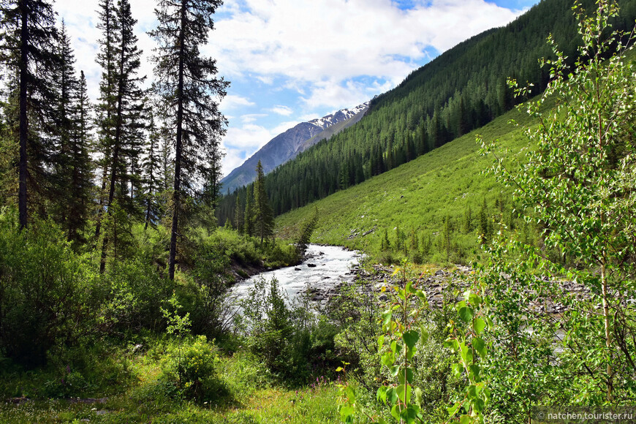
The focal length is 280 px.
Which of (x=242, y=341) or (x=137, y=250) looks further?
(x=137, y=250)

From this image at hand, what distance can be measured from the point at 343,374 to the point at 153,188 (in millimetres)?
21793

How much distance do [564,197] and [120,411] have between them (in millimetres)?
8310

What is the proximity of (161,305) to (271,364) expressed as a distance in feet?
16.2

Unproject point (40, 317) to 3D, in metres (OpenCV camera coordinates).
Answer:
(-6.49, 2.47, 6.67)

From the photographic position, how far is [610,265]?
3449mm

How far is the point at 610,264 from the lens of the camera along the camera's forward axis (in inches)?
137

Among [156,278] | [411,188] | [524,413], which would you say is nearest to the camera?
[524,413]

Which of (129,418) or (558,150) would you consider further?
(129,418)

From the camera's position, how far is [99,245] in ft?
43.9

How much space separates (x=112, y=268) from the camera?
10953 mm

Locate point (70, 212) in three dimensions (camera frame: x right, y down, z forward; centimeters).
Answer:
(-1399, 2, 1611)

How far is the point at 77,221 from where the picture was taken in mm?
16016

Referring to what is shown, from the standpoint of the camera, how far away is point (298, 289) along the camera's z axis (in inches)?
836

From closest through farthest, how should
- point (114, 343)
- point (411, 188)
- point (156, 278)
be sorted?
point (114, 343) → point (156, 278) → point (411, 188)

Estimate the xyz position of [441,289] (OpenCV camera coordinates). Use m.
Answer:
(7.45, 4.68, 17.12)

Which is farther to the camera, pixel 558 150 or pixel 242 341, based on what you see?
pixel 242 341

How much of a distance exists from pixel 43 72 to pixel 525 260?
17.4 m

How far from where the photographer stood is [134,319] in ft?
33.7

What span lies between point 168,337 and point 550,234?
456 inches

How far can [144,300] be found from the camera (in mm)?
10469

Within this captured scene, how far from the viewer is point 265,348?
9.16 m

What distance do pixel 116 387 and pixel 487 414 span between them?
25.2 ft
